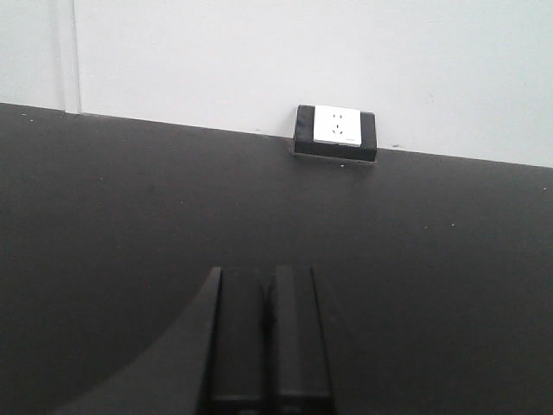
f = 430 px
**Question:** How far is pixel (366, 175) from where the picture was taken?
a) 0.196 metres b) 0.702 metres c) 0.371 metres d) 1.329 metres
**Answer:** b

**Question:** Along the viewing direction, how far away is pixel (285, 277)?
a) 0.108 metres b) 0.216 metres
**Answer:** a

**Question:** Based on this photo, what's the distance between pixel (366, 175) and pixel (159, 150)?
a) 0.342 metres b) 0.654 metres
**Answer:** a

**Question:** How much is the distance from pixel (548, 57) to pixel (285, 277)?
a) 0.572 metres b) 1.311 metres c) 0.866 metres d) 0.378 metres
**Answer:** c

**Question:** Is the camera more than 1.4 metres away from pixel (159, 150)?
a) Yes b) No
**Answer:** b

